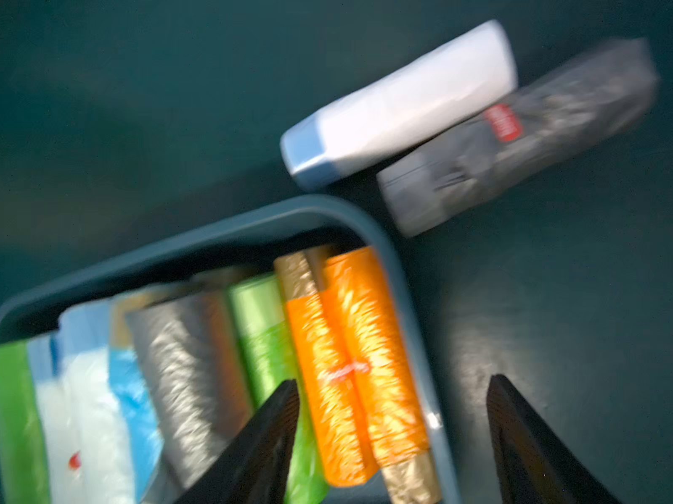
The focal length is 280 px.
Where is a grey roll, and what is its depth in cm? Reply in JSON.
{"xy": [518, 135], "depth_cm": 15.8}
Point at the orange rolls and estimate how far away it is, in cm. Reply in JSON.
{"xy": [357, 362], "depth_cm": 18.2}
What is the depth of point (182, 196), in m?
0.27
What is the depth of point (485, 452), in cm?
20.3
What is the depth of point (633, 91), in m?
0.15
